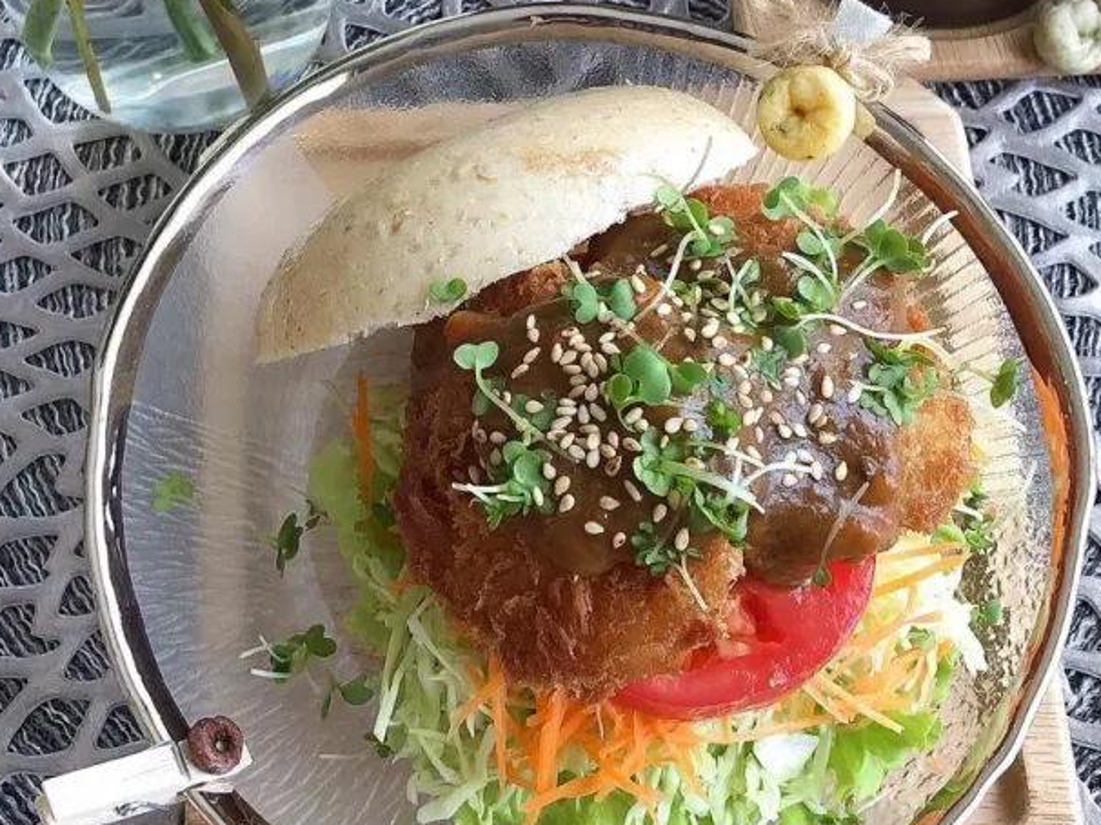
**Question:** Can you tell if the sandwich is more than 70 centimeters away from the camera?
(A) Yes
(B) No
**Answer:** B

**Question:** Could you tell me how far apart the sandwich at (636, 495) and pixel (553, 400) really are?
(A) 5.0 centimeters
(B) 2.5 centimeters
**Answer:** B

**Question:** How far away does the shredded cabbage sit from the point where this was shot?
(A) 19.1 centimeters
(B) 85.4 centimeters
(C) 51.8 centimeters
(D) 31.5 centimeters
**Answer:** C

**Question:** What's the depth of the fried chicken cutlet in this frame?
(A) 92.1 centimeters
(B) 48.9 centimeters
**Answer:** B

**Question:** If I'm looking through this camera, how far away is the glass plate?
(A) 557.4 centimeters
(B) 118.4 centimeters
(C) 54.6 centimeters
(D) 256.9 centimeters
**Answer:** C

